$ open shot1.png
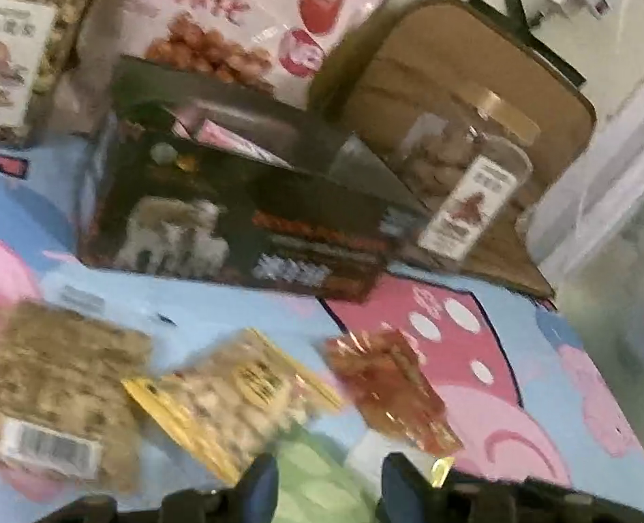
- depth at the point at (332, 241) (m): 0.303
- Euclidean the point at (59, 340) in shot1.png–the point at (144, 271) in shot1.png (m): 0.076
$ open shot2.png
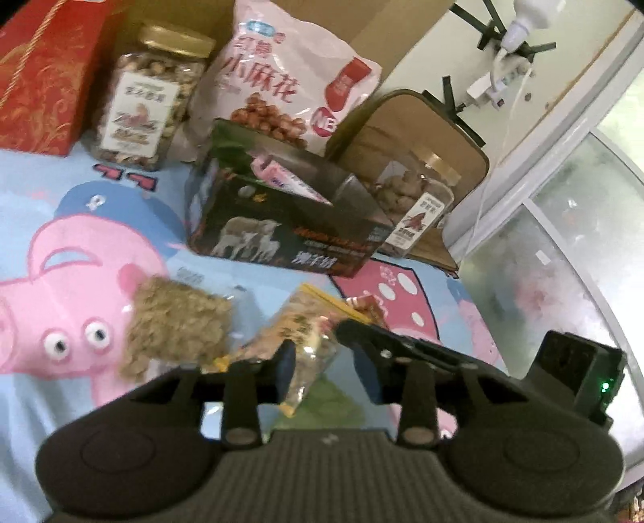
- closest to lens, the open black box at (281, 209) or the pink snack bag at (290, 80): open black box
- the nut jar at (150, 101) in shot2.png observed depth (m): 0.209
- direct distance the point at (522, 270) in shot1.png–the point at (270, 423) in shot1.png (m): 0.508
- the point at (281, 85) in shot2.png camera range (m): 0.294
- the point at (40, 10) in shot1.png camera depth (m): 0.245
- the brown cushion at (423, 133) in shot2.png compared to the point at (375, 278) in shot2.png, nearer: point at (375, 278) in shot2.png
